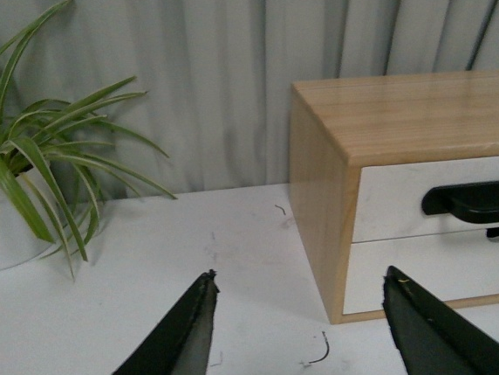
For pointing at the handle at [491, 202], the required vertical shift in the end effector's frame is down.
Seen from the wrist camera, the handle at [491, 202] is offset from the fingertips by 18.5 cm right.
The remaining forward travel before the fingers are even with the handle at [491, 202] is 16.8 cm.
